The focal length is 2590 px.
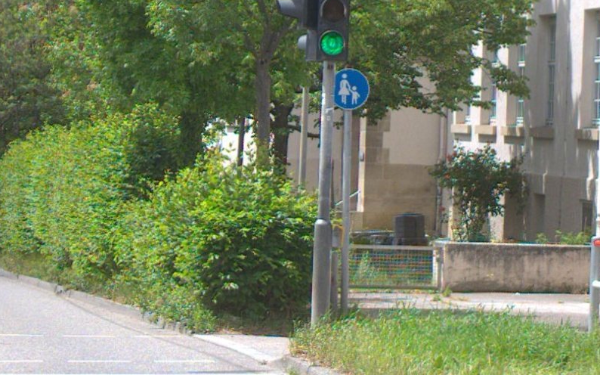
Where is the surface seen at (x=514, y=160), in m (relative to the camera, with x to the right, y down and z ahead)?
(4.69, -0.58, 57.17)

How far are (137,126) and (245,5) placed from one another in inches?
361

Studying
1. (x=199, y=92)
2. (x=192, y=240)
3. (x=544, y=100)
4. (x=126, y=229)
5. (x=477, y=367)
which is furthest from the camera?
(x=544, y=100)

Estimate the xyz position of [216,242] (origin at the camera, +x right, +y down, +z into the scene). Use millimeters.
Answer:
(-835, 548, 25926)

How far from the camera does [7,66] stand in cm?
6416

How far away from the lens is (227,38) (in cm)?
2726

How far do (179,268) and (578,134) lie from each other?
1053 inches

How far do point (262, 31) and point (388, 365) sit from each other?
38.8 feet

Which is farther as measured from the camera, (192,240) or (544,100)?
(544,100)

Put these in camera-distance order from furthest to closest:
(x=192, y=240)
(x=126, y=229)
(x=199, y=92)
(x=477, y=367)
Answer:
(x=126, y=229), (x=199, y=92), (x=192, y=240), (x=477, y=367)

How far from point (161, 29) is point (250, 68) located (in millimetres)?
1348

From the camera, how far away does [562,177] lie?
55576 mm

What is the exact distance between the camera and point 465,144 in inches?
2527

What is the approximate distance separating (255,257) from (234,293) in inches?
17.7

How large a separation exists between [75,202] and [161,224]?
12398mm

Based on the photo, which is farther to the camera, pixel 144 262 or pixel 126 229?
pixel 126 229

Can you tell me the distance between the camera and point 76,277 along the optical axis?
41.8 m

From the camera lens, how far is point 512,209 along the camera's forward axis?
5671 centimetres

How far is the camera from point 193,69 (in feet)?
106

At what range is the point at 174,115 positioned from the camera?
36140 mm

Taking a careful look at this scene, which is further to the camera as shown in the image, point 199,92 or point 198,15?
point 199,92

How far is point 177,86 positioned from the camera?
32.3m

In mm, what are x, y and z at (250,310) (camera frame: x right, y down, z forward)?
(-495, 1223, 25978)
